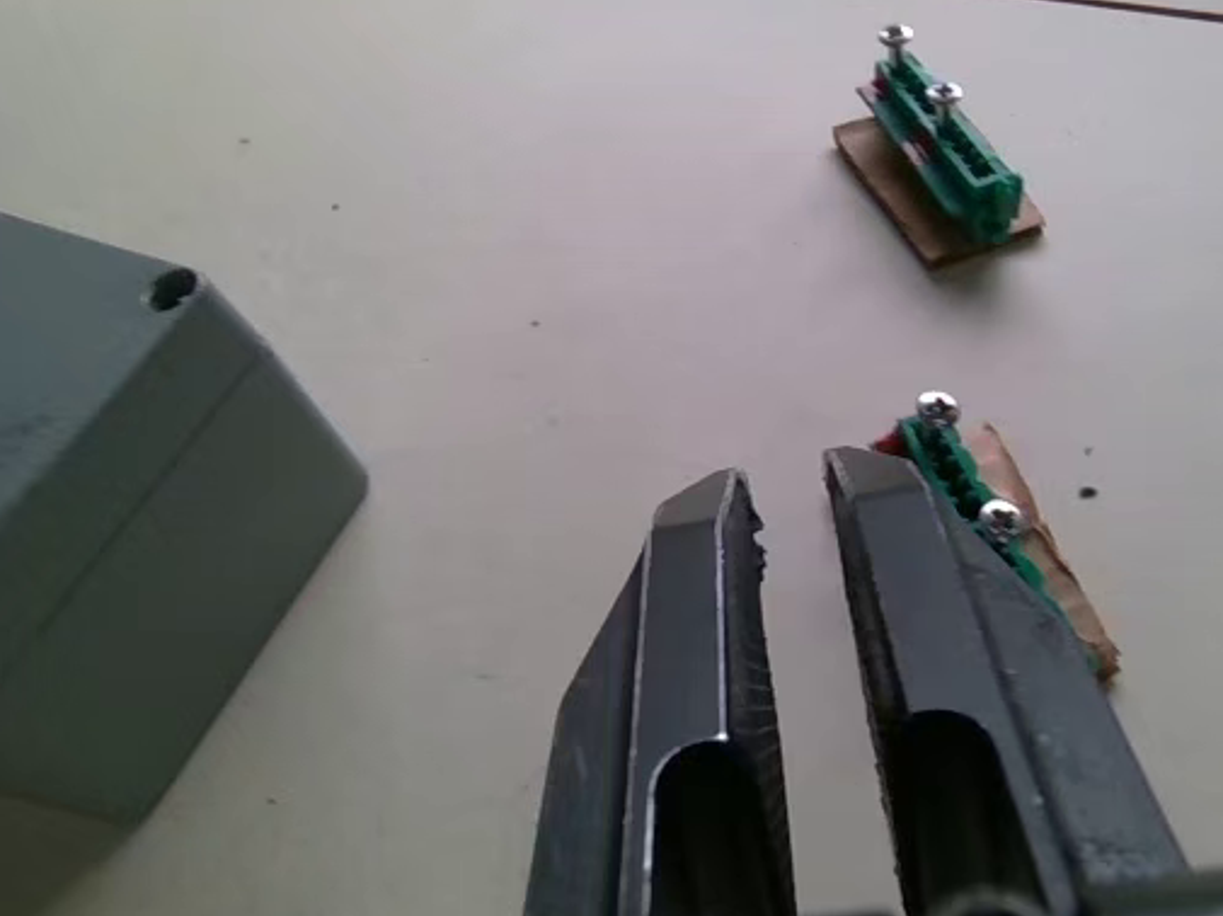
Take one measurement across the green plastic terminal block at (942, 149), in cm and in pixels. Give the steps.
Real size ≈ 1.3 cm
Opposite edges: (916, 169), (974, 126)
Size in pixels = √((974 - 916)² + (169 - 126)²) = 72 px
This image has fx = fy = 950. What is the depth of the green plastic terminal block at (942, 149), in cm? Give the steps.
Depth = focal length · real size / size in pixels = 950 · 1.3 / 72 = 17.2 cm
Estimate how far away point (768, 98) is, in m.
0.203
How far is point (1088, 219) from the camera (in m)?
0.183
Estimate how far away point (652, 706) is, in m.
0.069
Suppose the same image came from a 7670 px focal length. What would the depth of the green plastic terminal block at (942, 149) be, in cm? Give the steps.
Depth = focal length · real size / size in pixels = 7670 · 1.3 / 72 = 138.5 cm
